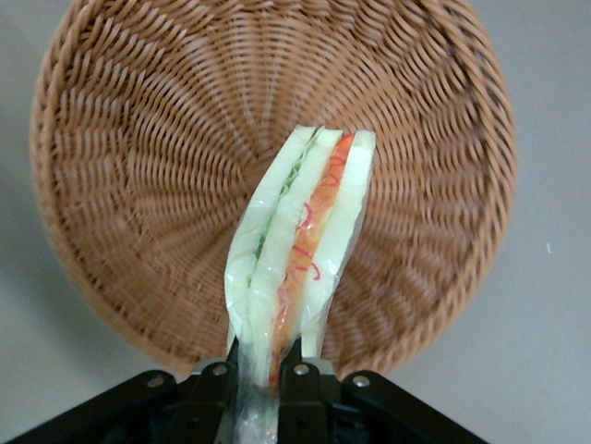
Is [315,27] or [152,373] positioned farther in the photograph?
[315,27]

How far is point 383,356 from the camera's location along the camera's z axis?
0.772 ft

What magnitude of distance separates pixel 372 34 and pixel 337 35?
22 millimetres

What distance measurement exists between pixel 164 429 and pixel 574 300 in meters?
0.302

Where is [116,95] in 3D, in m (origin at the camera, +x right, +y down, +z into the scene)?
(-0.122, -0.088, 0.240)

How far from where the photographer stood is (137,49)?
227mm

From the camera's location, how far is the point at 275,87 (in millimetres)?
240

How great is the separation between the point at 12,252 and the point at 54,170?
12.9 cm

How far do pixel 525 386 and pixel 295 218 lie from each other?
27.5 cm

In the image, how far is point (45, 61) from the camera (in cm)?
20.9

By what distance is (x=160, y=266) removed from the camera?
0.277 m

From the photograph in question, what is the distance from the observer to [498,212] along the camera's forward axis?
0.206 metres

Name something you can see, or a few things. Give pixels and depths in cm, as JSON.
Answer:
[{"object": "sandwich", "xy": [301, 250], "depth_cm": 14.5}]

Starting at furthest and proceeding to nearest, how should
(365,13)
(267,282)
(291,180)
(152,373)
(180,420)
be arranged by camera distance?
(365,13)
(291,180)
(267,282)
(152,373)
(180,420)

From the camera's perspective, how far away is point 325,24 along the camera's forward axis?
0.742 ft

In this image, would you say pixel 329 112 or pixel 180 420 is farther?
pixel 329 112

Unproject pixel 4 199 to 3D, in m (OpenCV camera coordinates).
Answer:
(-0.241, -0.023, 0.293)

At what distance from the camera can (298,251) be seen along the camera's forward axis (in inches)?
5.68
